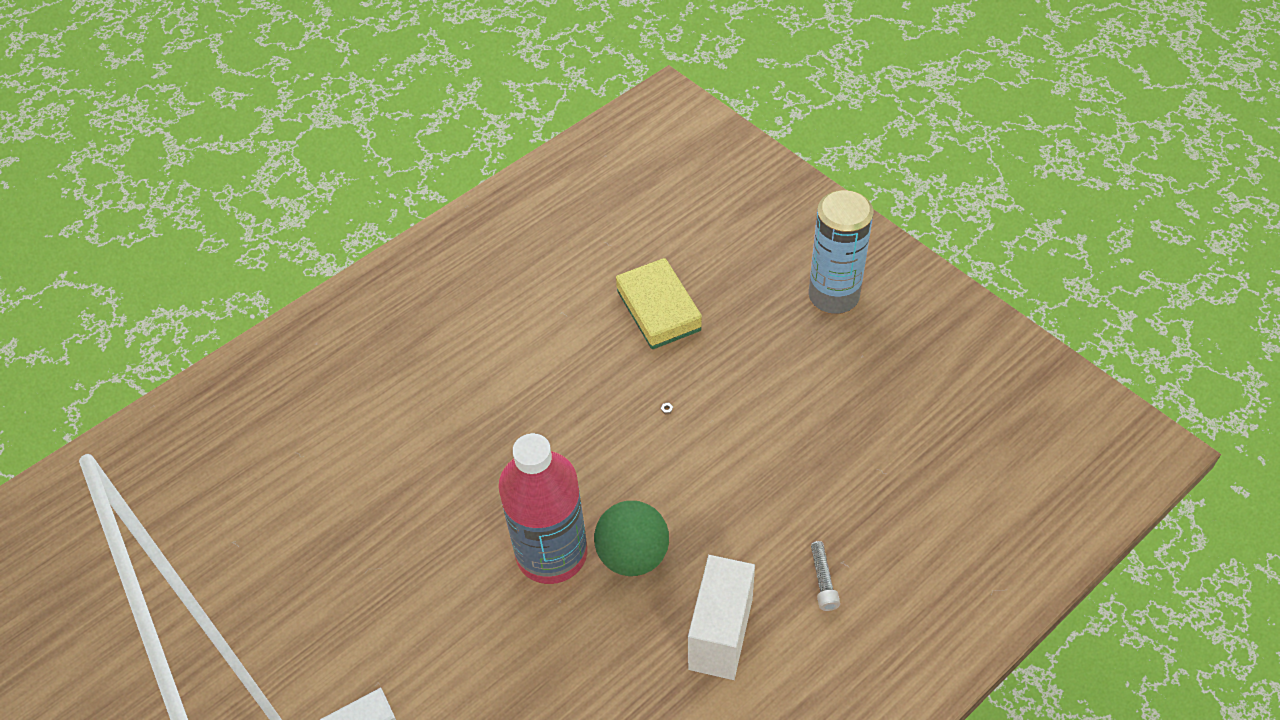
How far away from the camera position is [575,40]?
2691 millimetres

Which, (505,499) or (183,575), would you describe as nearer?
(505,499)

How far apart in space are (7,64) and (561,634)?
7.346 ft

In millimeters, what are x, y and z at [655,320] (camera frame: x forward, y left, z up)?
(1274, -16, 40)

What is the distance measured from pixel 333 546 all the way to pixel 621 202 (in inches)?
19.62

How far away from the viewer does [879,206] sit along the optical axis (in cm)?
237.3

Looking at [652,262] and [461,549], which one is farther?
[652,262]

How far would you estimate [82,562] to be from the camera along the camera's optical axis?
116.2 centimetres

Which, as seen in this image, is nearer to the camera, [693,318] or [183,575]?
[183,575]

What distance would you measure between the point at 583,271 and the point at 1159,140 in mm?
1568

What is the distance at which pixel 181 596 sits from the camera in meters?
0.804

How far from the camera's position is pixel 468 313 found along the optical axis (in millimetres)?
1320

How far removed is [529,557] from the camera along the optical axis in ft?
3.598

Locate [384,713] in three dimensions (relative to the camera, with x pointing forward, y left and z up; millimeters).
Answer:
(1053, 213, -294)

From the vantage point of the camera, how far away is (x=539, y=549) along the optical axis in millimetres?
1079

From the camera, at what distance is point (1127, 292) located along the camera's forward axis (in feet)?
7.314

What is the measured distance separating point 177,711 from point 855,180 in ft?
6.550
